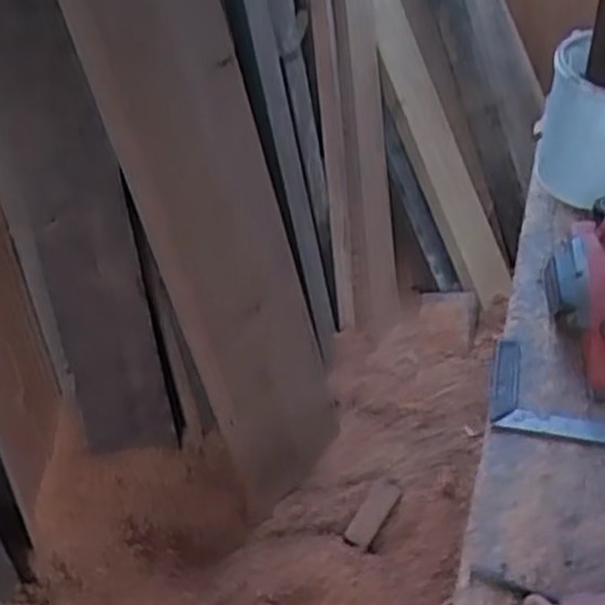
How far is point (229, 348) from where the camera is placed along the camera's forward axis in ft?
3.801

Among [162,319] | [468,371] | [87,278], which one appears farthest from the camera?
[468,371]

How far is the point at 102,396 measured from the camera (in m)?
1.048

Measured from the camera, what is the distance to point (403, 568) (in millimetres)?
1106

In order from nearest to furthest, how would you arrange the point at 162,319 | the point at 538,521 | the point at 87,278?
the point at 538,521
the point at 87,278
the point at 162,319

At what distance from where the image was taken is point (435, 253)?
173.8cm

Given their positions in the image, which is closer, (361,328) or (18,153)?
(18,153)

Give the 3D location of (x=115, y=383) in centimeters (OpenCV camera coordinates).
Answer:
(-23.0, 10.0, 106.0)

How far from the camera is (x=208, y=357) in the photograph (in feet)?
3.756

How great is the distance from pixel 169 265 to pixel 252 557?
1.315ft

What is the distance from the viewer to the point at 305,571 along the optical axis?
106.9cm

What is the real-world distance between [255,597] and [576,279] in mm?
559

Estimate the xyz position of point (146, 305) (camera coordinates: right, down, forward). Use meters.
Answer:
(-0.191, 0.004, 1.053)

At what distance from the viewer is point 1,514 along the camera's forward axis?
953 millimetres

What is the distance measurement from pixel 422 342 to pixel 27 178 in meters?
0.972

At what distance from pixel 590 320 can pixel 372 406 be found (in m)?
0.555

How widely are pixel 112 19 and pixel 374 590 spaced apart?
2.374 ft

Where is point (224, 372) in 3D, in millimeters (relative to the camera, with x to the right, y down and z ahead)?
(-106, 96, 1170)

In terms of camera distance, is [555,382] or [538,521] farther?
[555,382]

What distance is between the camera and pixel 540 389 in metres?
0.987

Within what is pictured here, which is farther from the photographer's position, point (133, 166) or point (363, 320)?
point (363, 320)

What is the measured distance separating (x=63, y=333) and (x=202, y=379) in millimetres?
229

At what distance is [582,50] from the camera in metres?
1.237
